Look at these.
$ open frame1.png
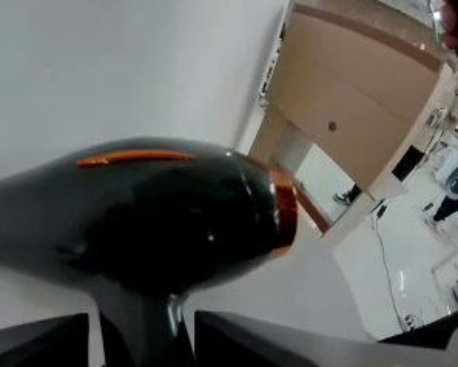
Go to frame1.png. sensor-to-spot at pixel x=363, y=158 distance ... 94.7cm
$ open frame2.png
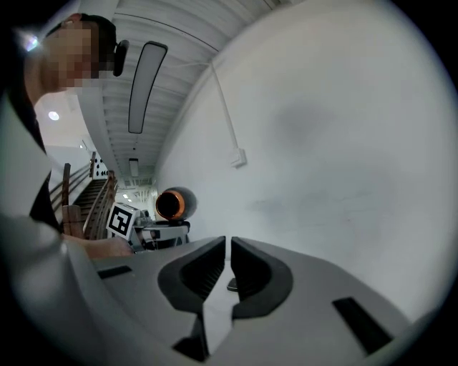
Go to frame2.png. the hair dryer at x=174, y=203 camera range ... 21.0cm
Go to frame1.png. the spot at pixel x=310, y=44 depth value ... 115.6cm
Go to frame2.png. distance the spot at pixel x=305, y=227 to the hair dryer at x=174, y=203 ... 49.6cm
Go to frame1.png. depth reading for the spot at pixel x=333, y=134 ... 106.5cm
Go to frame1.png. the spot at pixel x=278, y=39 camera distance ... 129.5cm
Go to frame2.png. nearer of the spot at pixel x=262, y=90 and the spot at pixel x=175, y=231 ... the spot at pixel x=175, y=231
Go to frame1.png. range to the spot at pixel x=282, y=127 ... 128.8cm
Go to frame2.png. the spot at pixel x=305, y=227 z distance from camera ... 38.4cm
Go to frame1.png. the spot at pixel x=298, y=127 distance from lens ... 121.4cm
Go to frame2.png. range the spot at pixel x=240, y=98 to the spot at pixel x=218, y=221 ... 86.3cm
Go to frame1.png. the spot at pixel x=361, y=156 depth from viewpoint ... 95.4cm
